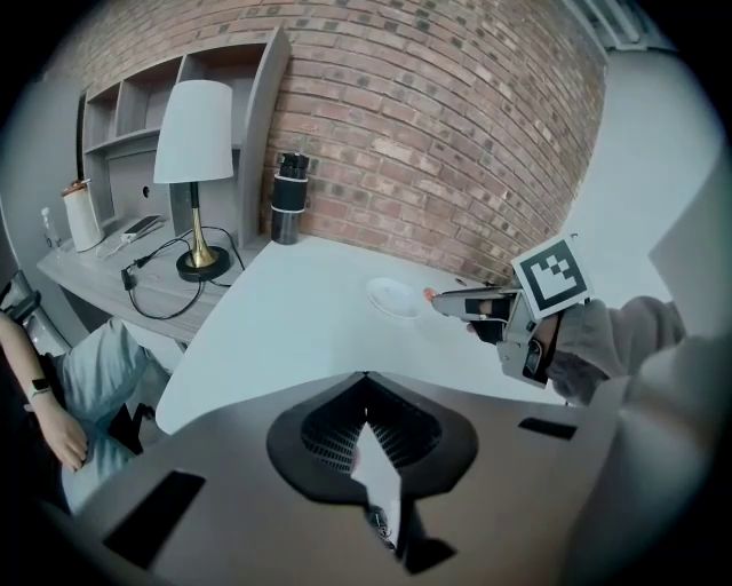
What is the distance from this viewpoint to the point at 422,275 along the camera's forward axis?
60.4 centimetres

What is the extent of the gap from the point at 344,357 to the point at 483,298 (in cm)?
21.4

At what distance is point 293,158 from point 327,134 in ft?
0.508

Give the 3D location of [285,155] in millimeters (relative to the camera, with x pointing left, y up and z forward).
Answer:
(190, 332, 338)

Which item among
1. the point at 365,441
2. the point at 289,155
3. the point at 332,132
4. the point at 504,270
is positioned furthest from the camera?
the point at 504,270

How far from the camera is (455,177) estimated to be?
48.4 cm

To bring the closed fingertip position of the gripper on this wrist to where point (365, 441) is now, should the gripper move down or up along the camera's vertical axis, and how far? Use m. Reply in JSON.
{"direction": "down", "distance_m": 0.134}

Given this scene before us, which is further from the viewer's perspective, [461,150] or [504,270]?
[504,270]

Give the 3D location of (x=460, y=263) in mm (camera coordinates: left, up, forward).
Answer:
(-427, 118, 697)

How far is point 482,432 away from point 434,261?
0.709 metres

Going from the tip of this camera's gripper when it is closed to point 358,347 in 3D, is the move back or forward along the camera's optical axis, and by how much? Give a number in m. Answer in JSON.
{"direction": "forward", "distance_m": 0.176}

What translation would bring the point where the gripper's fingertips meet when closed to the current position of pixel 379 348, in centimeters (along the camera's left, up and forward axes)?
(-2.0, -5.0, 18.7)

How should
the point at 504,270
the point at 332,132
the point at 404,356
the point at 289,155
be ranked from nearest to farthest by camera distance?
the point at 404,356 < the point at 289,155 < the point at 332,132 < the point at 504,270

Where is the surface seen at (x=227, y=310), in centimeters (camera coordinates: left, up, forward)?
(23.4, -3.5, 25.2)

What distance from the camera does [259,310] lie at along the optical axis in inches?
10.92

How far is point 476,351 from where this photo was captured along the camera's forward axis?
14.19 inches

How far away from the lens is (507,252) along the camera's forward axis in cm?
67.2

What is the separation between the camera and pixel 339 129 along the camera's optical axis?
1.273 feet

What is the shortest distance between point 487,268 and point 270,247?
90.1 centimetres

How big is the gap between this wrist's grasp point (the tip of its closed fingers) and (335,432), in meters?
0.048

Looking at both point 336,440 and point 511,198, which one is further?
point 511,198

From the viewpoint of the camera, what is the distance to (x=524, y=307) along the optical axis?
5.24 inches

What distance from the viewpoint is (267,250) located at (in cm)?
43.2

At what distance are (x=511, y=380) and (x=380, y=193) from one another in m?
0.642

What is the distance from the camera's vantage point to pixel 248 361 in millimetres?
206

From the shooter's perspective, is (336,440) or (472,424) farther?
(336,440)

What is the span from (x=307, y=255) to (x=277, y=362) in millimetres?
321
